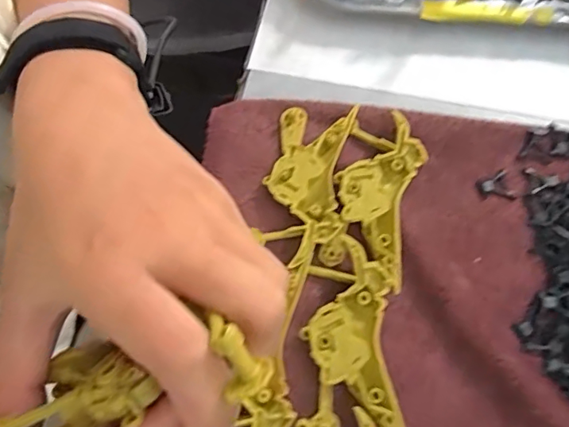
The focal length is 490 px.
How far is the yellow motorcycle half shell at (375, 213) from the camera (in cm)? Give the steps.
Edges: (397, 112), (392, 293)
Real span ≈ 10.9 cm
Apparent span = √((397 - 392)² + (293 - 112)²) = 181 px
Distance = focal length × real span / apparent span = 490 × 10.9 / 181 = 29.5 cm
